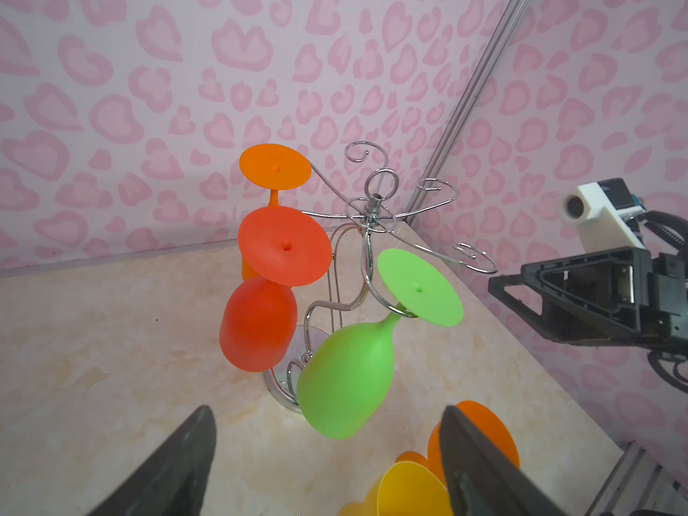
- Could you estimate how far pixel 134,262 is from the camera, in m? A rough figure will do.
- 0.55 m
- Which of pixel 199,455 and pixel 174,226 is at the greater distance from the camera?
- pixel 174,226
- which one is more distant pixel 621,427 or pixel 438,210
- pixel 438,210
- How far is pixel 73,228 from where the picture was taken, in m? A rough figure will do.
- 0.49 m
- What's the distance from my viewpoint to pixel 287,486, in m? A rough figure will do.
- 0.39 m
- Calculate the distance from pixel 199,455 to pixel 134,262. [m] A rough figure will do.
- 0.60 m
